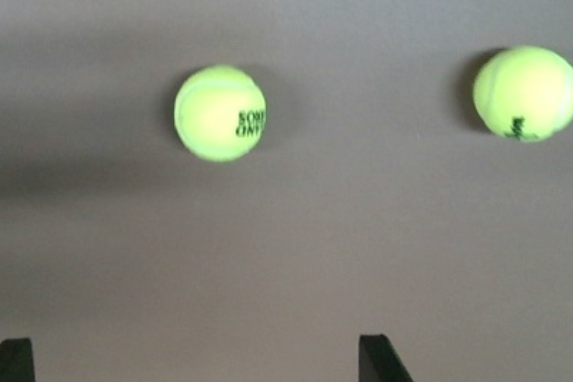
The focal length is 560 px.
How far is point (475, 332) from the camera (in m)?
0.48
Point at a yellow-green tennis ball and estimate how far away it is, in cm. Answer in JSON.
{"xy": [526, 89], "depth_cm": 37.4}
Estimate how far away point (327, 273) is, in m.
0.47
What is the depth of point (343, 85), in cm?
42.7
